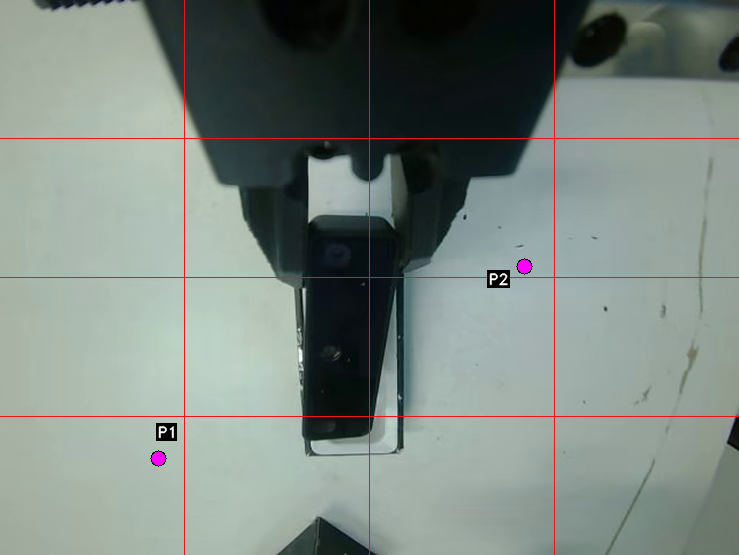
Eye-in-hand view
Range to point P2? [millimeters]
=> 175 millimetres
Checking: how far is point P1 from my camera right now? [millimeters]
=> 201 millimetres
